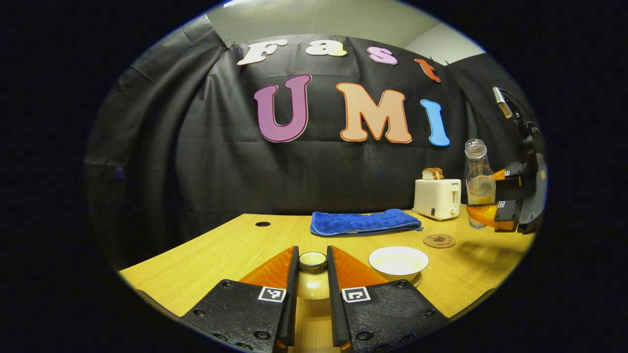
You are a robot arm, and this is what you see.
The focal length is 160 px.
From where this photo was taken, how far away is pixel 236,223? Use centimetres. Reply in plain English.
The camera sees pixel 236,223 at a depth of 51.6 cm.

For this image, is pixel 258,222 less than 100 cm away from the camera? Answer yes or no.
Yes.

Estimate the distance between the camera and pixel 240,283. Use centimetres. Reply in plain English.
By my estimate, pixel 240,283 is 6.7 cm from the camera.

Distance of pixel 297,259 from the lens? Use centimetres. Reply in plain English.
In camera coordinates, pixel 297,259 has a depth of 12.0 cm.

Report the depth value at pixel 434,117. Use centimetres. Reply in plain English.
Pixel 434,117 sits 56.0 cm from the camera.

I want to know how far pixel 258,227 is from the camera. Use centimetres. Reply in plain English.
The z-distance from the camera to pixel 258,227 is 49.0 cm.

